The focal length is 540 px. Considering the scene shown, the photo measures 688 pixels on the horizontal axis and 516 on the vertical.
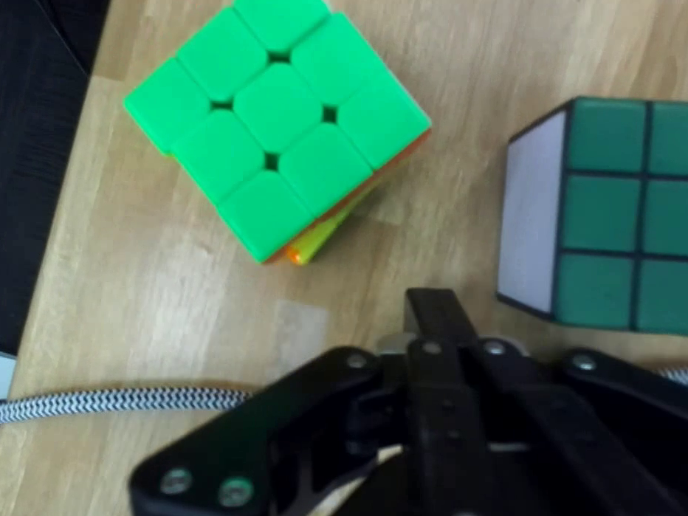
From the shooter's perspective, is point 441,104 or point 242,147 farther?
point 441,104

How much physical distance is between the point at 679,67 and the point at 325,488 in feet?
0.565

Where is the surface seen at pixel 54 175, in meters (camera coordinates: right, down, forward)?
(-0.501, -0.143, 0.935)

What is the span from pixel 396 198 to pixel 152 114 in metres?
0.085

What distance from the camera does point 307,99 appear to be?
128 millimetres

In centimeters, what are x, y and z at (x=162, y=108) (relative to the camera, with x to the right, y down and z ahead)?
(-4.4, -3.6, 13.0)

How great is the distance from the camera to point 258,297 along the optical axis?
0.612 ft

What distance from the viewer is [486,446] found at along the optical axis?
0.290ft

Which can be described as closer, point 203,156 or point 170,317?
point 203,156

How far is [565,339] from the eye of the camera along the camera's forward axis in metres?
0.184

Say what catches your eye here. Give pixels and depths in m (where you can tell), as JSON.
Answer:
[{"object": "grey braided cord", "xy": [123, 401]}, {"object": "dark green cube", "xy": [680, 216], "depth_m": 0.127}, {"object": "bright green cube", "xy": [278, 125], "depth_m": 0.129}]

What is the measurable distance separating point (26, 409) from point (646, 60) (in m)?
0.242

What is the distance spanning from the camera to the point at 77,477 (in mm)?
191

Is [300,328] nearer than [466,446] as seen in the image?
No

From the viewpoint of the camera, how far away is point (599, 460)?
8.4 centimetres

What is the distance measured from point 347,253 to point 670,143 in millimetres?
98

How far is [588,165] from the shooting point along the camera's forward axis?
129 mm

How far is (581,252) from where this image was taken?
0.129 m
